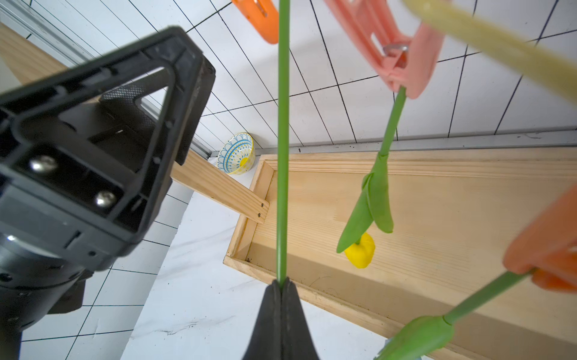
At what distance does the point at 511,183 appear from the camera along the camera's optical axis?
0.267 meters

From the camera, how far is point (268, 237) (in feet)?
1.398

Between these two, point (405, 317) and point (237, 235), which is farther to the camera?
point (237, 235)

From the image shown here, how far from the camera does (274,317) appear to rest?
0.233ft

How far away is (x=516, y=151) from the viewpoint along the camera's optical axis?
0.244m

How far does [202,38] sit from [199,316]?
507 mm

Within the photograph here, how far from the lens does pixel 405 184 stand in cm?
33.3

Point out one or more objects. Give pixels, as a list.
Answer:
- pink pin (412, 71)
- yellow tulip (360, 250)

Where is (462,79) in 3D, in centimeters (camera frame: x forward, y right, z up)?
(26.7, 24.2, 12.5)

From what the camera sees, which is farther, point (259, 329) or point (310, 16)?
point (310, 16)

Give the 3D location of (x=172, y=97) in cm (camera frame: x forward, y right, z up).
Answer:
(7.8, -4.2, 3.0)

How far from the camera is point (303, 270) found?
0.359 m

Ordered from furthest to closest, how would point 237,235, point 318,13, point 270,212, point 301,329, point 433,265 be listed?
point 270,212, point 237,235, point 433,265, point 318,13, point 301,329

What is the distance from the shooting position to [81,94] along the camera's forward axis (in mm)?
71

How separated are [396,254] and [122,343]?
0.731m

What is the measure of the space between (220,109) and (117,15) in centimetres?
22.1

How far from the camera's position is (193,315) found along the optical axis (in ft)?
1.461

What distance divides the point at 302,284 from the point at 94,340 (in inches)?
22.67
